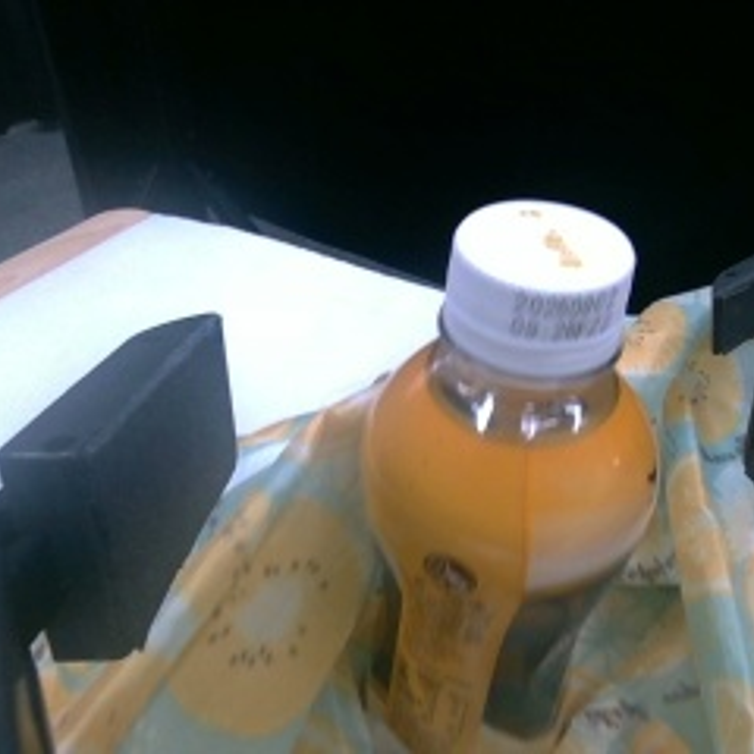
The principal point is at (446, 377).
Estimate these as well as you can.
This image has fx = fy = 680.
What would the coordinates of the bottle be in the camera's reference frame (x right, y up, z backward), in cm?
(1.1, -1.1, -12.1)
